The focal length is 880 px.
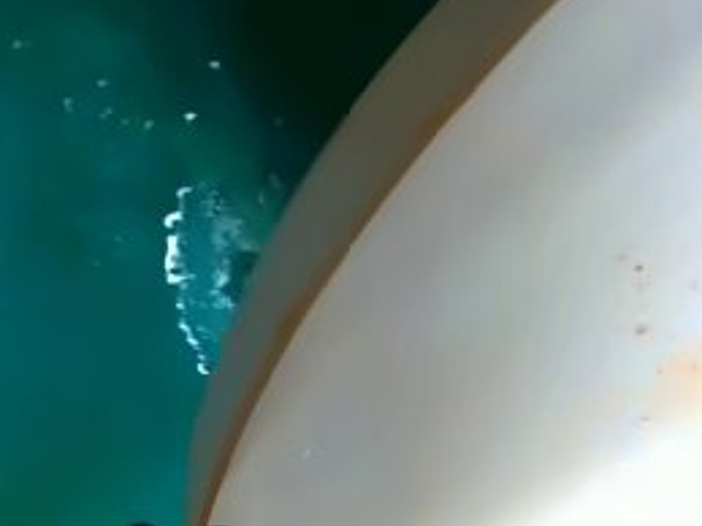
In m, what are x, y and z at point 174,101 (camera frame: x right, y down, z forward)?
(-0.029, -0.027, 0.143)

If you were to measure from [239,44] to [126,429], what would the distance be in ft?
0.289

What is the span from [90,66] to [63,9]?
0.010 metres

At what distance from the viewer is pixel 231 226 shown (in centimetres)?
15.7

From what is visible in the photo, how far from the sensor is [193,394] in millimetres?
178

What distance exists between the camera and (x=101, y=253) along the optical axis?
6.22 inches

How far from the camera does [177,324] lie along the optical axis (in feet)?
0.549

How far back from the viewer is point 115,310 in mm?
165

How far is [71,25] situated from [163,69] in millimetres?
16

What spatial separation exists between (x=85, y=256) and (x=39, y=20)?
4.5cm

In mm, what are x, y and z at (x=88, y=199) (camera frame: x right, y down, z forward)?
(-47, -11, 152)

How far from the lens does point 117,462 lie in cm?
18.8

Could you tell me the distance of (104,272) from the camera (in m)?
0.160

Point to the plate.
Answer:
(611, 310)

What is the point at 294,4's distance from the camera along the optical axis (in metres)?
0.135
